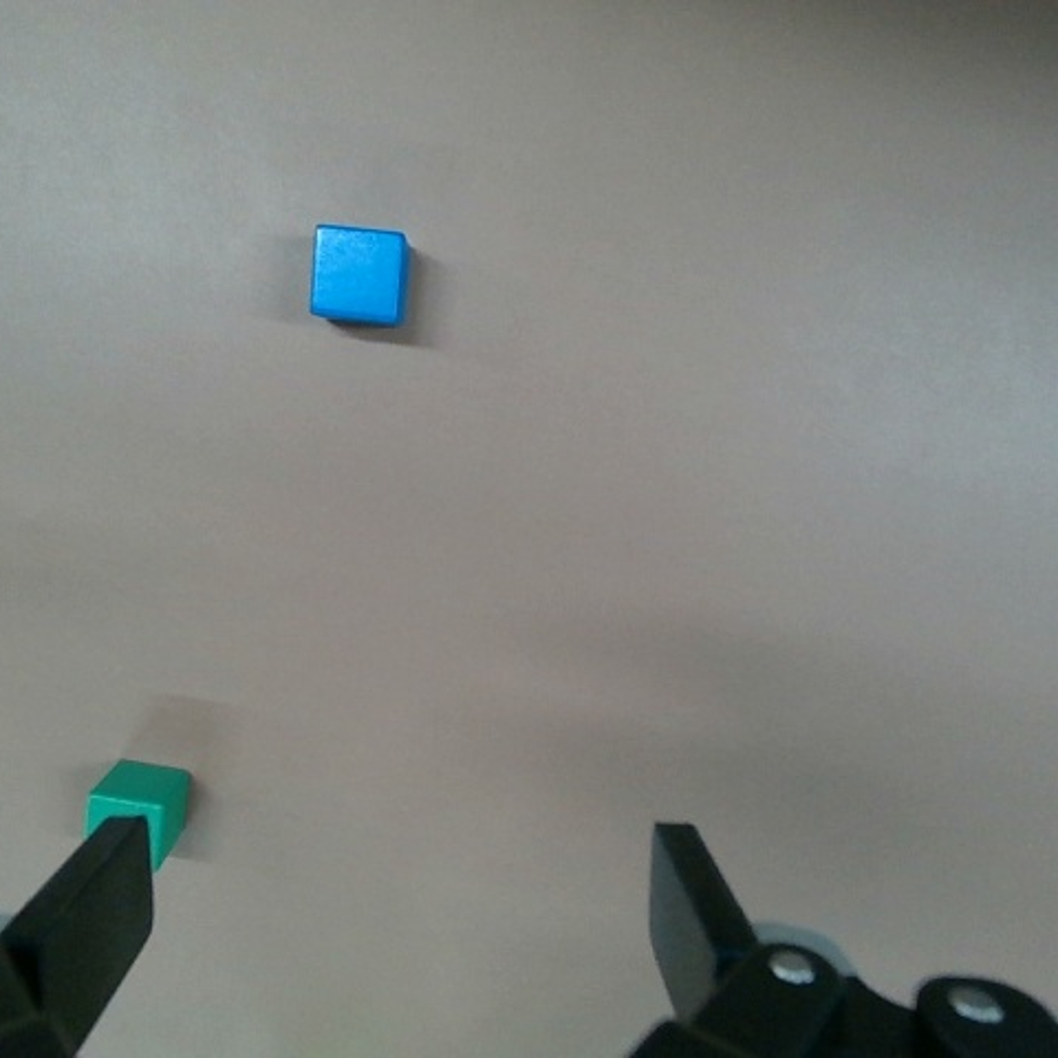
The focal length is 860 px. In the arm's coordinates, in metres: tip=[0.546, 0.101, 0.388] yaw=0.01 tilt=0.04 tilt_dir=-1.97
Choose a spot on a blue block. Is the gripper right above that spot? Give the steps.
Blue block: pixel (360, 263)
Going straight down, the gripper lands at: (452, 532)
Offset right in the picture ≈ -0.047 m
Offset up in the picture ≈ 0.161 m
Picture right, in the arm's axes = (cos(yaw), sin(yaw)) = (cos(0.01), sin(0.01)) = (1.000, 0.010)
Picture up, in the arm's axes = (-sin(yaw), cos(yaw)) = (-0.010, 1.000)
Move = offset right × picture right + offset up × picture up = -0.047 × (1.000, 0.010) + 0.161 × (-0.010, 1.000) = (-0.049, 0.161) m
Goal = tip + move = (0.546, 0.101) + (-0.049, 0.161) = (0.497, 0.262) m
Distance to move = √((-0.049)² + 0.161²) = 0.168 m
Lined up (within 0.02 m)? 0.168 ≥ 0.02, so no
